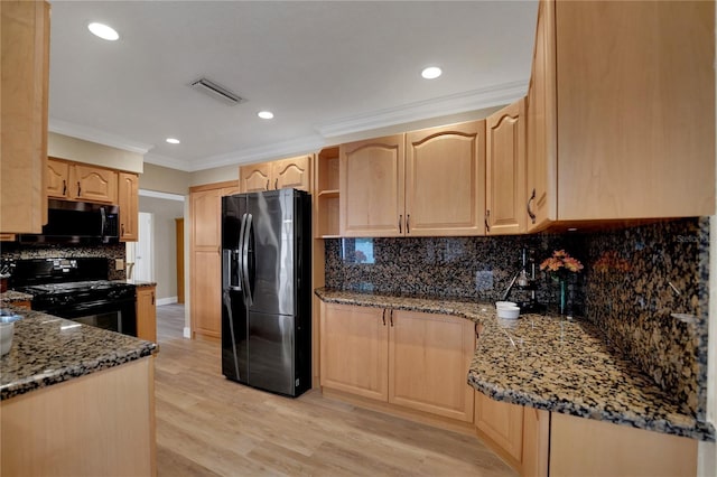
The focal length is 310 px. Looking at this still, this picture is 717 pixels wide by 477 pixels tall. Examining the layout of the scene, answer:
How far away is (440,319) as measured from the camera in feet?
7.27

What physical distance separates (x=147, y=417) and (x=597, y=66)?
1998mm

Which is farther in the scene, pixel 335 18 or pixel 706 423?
pixel 335 18

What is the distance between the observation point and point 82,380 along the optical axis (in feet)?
3.56

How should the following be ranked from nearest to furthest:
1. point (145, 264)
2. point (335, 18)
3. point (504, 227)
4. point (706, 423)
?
point (706, 423) < point (335, 18) < point (504, 227) < point (145, 264)

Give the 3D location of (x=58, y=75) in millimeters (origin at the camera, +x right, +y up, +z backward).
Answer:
(-2167, 1178, -2213)

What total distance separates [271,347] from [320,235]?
3.68 feet

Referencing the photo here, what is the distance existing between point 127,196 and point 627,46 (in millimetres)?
4579

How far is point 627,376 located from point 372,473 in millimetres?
1496

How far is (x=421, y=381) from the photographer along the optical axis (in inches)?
90.7

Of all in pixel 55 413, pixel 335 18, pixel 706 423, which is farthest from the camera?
pixel 335 18

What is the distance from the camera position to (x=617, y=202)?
816 mm

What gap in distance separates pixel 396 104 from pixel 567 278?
1.91 m

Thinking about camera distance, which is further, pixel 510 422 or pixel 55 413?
pixel 510 422

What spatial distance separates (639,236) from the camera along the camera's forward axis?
3.76 feet

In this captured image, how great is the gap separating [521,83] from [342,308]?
2.27 m

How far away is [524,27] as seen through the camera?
1.74 m

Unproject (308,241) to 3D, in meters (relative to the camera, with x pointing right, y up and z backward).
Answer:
(-0.47, -0.03, -2.88)

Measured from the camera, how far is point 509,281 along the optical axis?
244cm

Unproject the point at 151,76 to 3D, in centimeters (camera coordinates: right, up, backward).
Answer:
(-150, 118, -223)

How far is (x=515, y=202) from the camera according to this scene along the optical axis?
2.02m

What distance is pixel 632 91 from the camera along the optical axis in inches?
31.8
